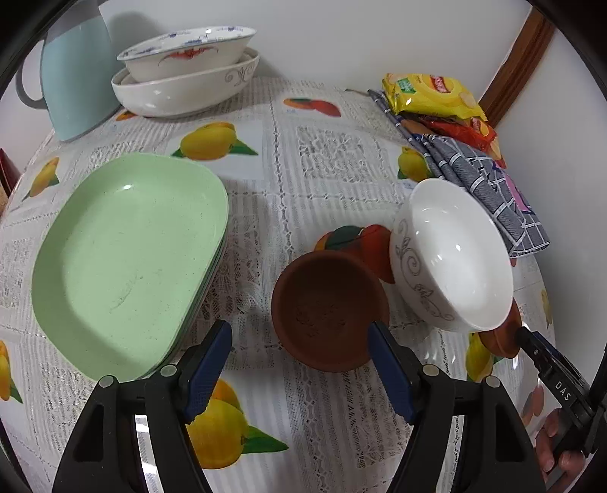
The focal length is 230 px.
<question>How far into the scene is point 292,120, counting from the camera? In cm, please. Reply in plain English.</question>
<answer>Point 292,120 sits about 23.9 centimetres away.</answer>
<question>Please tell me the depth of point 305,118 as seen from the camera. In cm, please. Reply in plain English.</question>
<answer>Estimated at 24.8 centimetres.</answer>
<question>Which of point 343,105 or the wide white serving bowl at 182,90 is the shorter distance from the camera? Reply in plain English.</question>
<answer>Should be the wide white serving bowl at 182,90.</answer>
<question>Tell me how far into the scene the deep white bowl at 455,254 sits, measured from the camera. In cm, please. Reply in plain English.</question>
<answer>Estimated at 18.2 centimetres.</answer>
